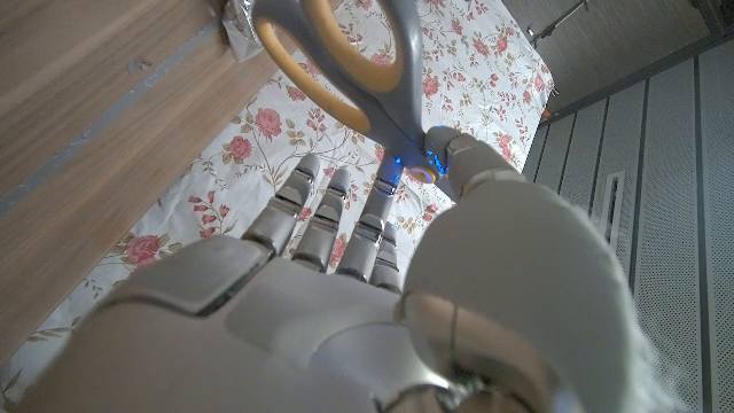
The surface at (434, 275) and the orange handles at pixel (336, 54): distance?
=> It comes to 9.1 cm.
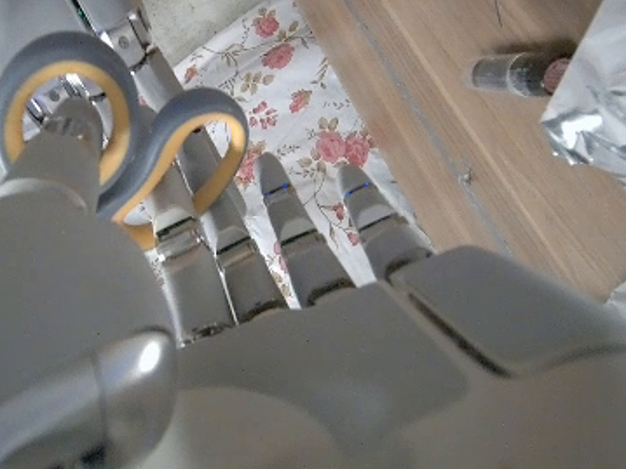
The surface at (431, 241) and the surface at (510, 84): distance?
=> It comes to 45.4 cm.
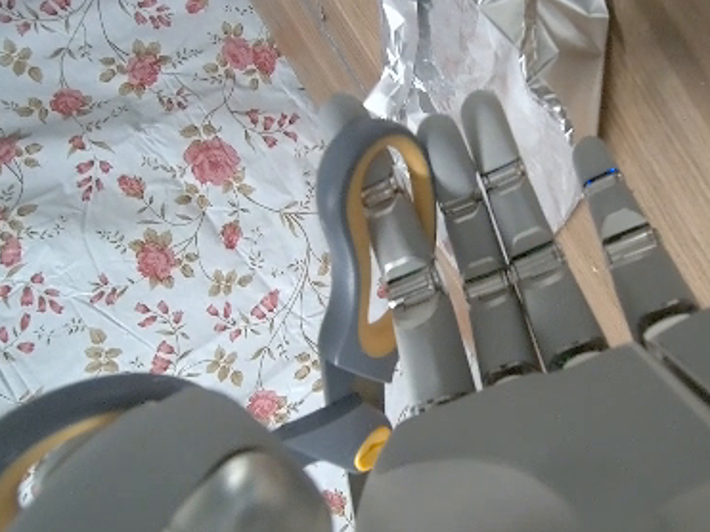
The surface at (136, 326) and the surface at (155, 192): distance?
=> It comes to 20.4 cm.
